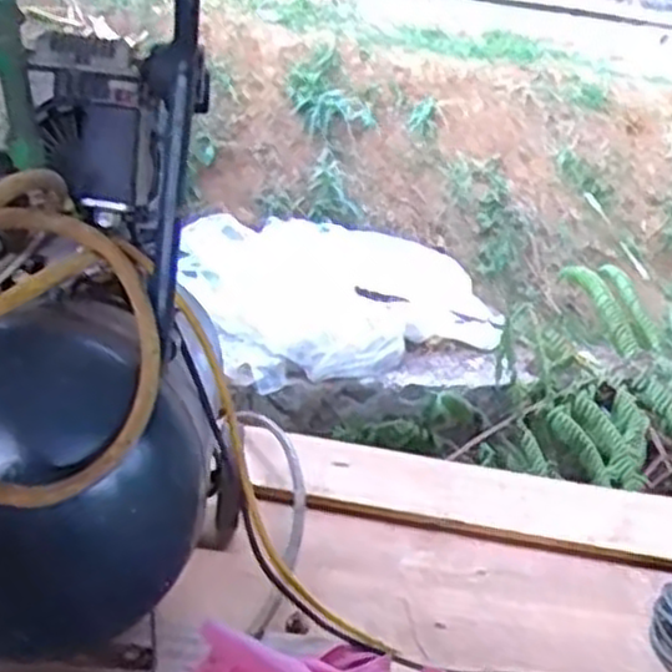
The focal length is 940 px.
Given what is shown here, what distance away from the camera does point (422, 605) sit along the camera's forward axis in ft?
3.927

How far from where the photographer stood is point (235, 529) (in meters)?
1.335

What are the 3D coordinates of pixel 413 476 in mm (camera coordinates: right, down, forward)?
(127, 232, 1539)

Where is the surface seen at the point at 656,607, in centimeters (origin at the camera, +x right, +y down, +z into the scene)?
(42.5, 36.1, 122.7)

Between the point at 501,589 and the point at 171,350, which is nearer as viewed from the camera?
the point at 171,350

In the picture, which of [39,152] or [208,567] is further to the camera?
[208,567]

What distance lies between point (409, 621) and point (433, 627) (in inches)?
1.18

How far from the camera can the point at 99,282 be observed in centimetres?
99.3

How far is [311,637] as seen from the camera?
1040 millimetres

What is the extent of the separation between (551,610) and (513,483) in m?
0.315

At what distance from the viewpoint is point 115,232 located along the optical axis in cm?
89.8

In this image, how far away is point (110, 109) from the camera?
2.756 ft

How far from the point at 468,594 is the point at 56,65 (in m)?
0.815

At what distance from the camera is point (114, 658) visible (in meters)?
0.897

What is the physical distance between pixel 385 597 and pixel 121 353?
569mm

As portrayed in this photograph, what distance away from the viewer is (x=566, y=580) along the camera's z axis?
129.3cm

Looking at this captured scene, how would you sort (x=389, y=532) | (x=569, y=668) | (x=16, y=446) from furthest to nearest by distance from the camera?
(x=389, y=532) > (x=569, y=668) > (x=16, y=446)

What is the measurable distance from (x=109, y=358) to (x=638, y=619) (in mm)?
789

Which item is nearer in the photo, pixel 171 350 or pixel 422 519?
pixel 171 350

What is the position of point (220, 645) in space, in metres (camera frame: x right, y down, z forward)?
(-0.093, 0.249, 0.755)

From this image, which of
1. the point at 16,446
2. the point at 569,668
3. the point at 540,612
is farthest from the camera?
the point at 540,612

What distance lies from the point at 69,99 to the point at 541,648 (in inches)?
32.05

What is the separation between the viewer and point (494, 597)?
4.075ft
